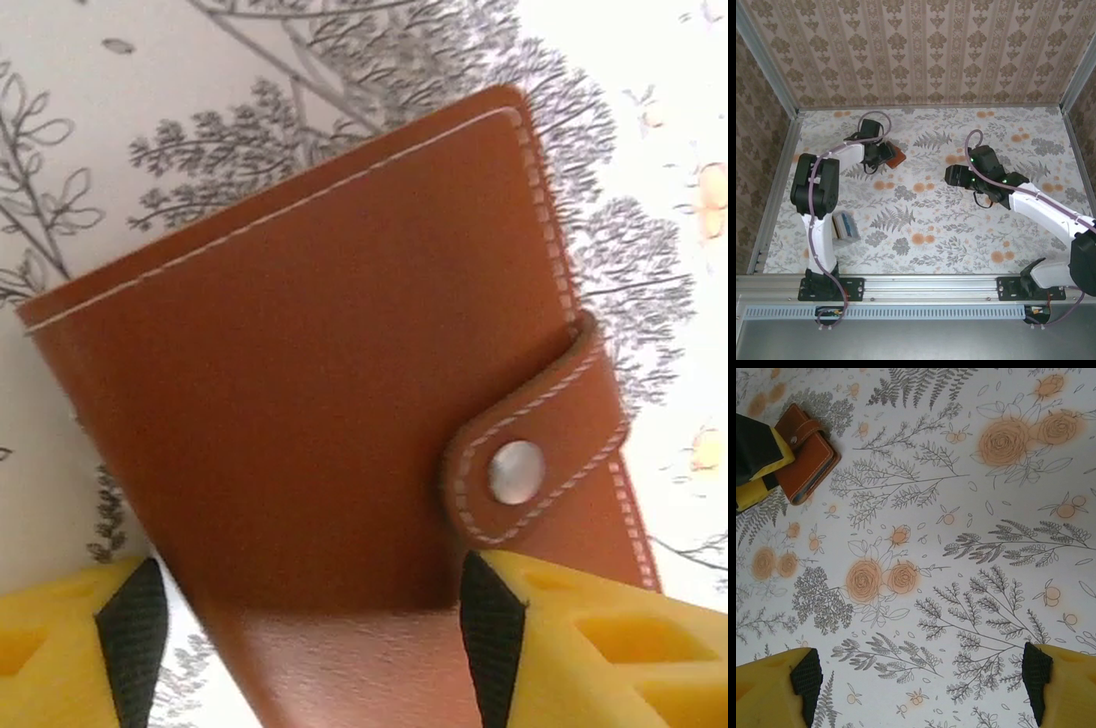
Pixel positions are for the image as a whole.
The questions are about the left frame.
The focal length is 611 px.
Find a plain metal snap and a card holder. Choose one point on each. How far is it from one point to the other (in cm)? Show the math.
Plain metal snap: at (512, 470), depth ≈ 9.0 cm
Card holder: at (309, 419), depth ≈ 8.2 cm
Offset across the image ≈ 3.2 cm
Depth offset = 9.0 - 8.2 = 0.8 cm
Total distance = √(offset across the image² + depth offset²) = √(3.2² + 0.8²) = 3.3 cm
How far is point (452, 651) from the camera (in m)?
0.10
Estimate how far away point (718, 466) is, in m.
0.14
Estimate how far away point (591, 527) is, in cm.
10.5
